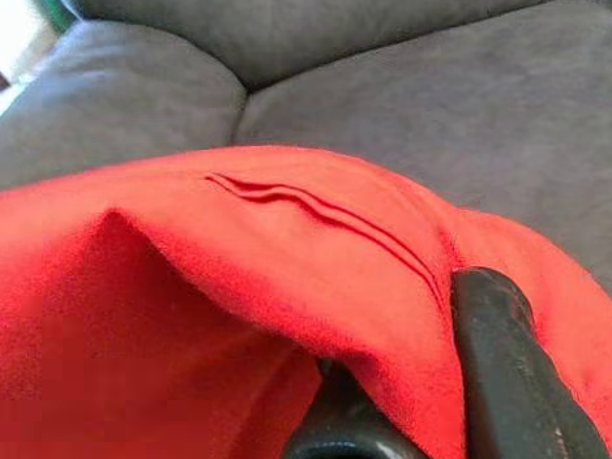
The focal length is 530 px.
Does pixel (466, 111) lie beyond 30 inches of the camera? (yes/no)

No.

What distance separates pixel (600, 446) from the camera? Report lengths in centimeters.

5.4 centimeters.

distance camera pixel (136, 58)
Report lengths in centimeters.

66.2 centimeters.

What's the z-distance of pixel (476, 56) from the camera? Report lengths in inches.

22.6 inches.

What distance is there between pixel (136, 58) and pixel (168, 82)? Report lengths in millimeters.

59 millimeters.

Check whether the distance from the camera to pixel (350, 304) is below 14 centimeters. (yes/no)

Yes.

